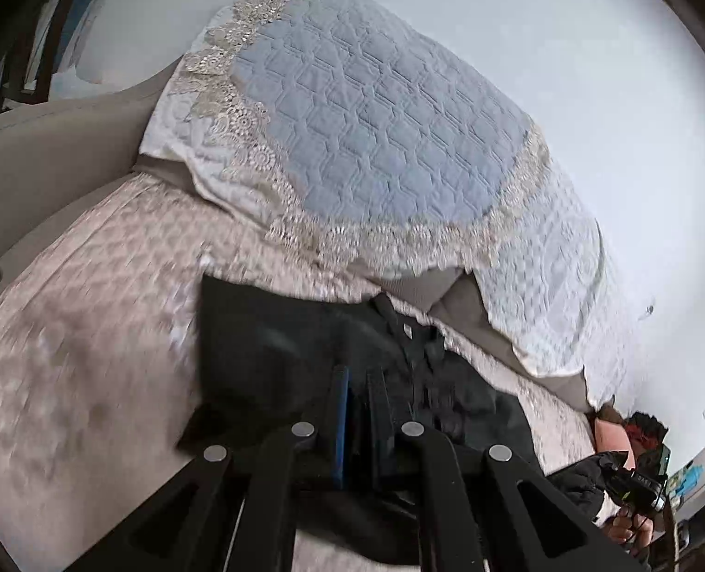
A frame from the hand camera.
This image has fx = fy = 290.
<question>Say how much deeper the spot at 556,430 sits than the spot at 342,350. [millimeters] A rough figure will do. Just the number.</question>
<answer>305</answer>
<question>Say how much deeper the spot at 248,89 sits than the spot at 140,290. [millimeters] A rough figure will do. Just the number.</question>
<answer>128</answer>
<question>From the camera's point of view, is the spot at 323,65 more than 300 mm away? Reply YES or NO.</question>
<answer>YES</answer>
